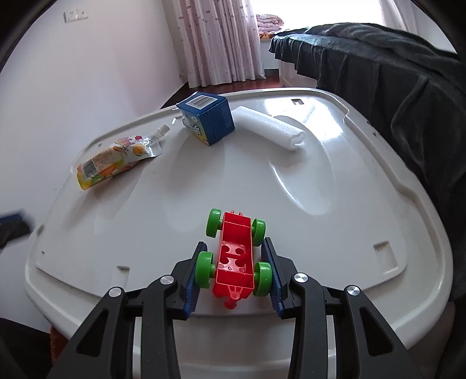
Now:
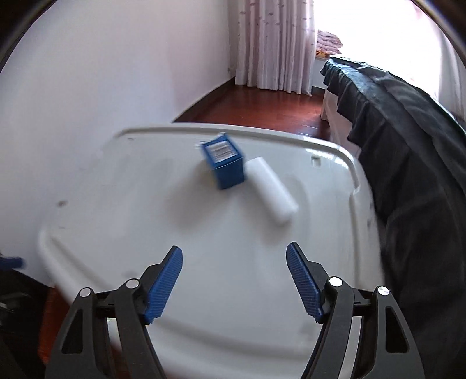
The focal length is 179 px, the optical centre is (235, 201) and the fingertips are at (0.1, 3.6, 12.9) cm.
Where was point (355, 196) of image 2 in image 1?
[349, 118]
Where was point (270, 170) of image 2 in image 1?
[257, 112]
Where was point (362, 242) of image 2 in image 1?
[379, 150]
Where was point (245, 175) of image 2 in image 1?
[233, 124]
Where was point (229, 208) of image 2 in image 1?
[227, 155]
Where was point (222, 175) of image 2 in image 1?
[208, 126]
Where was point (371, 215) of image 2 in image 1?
[373, 129]
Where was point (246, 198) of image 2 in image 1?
[242, 141]
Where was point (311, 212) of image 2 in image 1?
[316, 136]
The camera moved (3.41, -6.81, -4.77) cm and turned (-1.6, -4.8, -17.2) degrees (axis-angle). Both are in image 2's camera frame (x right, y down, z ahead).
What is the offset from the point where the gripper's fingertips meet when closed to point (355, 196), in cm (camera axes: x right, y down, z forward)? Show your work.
Same point in image 1: (349, 118)
Lens distortion: too large to triangulate
Depth ≈ 24.8 cm
Right of the camera ≈ 19.8 cm
Down from the camera ≈ -0.9 cm
From the fingertips = (right, down, depth) − fingertips = (19.8, -0.9, 24.8) − (0.1, 3.6, 12.9) = (19.7, -4.5, 11.9) cm
Would closing now pinch that exact spot? no
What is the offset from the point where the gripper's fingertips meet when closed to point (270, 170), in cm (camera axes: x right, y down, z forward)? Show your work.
Same point in image 1: (257, 112)
Lens distortion: too large to triangulate
Depth ≈ 26.8 cm
Right of the camera ≈ 5.3 cm
Down from the camera ≈ -4.8 cm
From the fingertips = (right, down, depth) − fingertips = (5.3, -4.8, 26.8) − (0.1, 3.6, 12.9) = (5.2, -8.4, 13.9) cm
Would closing now pinch that exact spot? no
